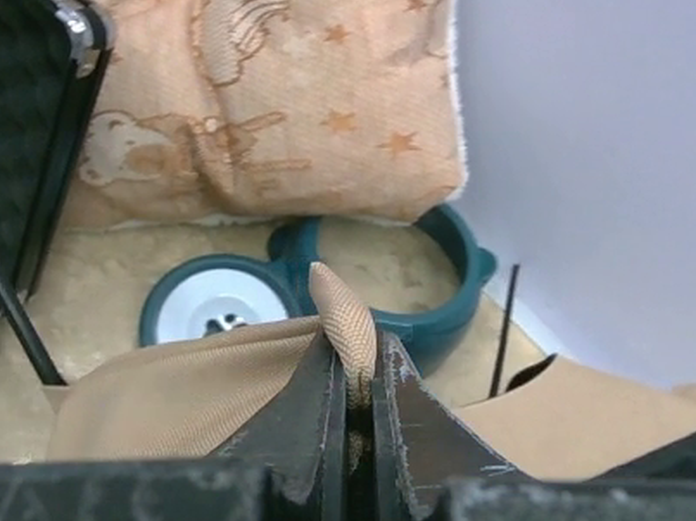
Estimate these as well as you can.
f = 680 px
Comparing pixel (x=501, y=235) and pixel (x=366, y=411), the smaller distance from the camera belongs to pixel (x=366, y=411).
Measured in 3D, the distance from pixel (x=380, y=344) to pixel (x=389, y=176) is 327 mm.
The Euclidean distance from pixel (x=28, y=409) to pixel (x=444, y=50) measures 362 mm.
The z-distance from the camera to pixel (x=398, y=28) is 422 mm.
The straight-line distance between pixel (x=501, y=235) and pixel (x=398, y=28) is 222 mm.
